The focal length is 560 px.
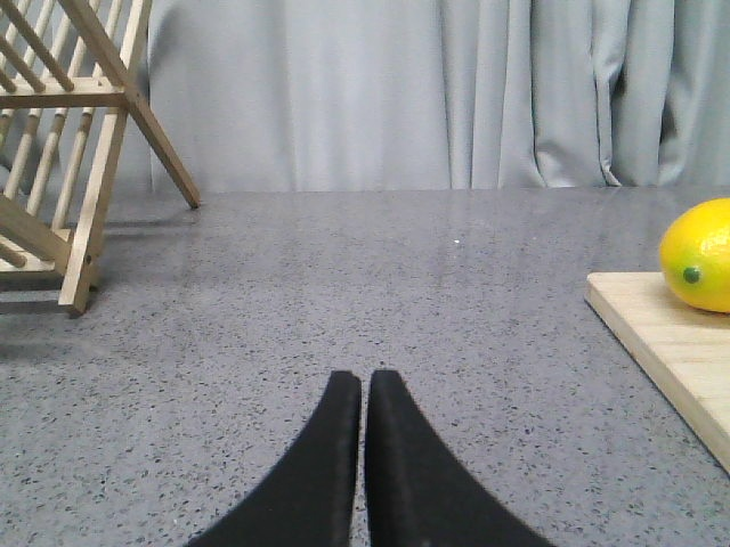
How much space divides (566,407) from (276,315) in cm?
19.4

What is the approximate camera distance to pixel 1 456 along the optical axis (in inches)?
10.10

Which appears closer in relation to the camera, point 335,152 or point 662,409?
point 662,409

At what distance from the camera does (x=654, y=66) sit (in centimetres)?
63.8

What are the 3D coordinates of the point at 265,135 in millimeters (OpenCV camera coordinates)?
(-123, -142, 692)

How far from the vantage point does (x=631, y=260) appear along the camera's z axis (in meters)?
0.466

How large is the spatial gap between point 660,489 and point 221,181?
0.596m

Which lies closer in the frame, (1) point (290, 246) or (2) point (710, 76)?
(1) point (290, 246)

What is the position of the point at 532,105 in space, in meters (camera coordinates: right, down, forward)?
(0.201, -0.176, 0.683)

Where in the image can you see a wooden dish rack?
(69, 148)

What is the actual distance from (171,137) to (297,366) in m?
0.458

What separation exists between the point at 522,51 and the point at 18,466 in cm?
60.5

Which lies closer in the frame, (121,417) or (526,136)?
(121,417)

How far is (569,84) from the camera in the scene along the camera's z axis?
2.143 feet

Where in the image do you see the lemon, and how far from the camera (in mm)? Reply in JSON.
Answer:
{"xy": [699, 255], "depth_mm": 303}

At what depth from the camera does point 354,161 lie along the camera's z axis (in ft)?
2.320

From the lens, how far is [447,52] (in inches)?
26.46

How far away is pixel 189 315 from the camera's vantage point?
38.9 centimetres

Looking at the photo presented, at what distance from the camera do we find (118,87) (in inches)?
17.56
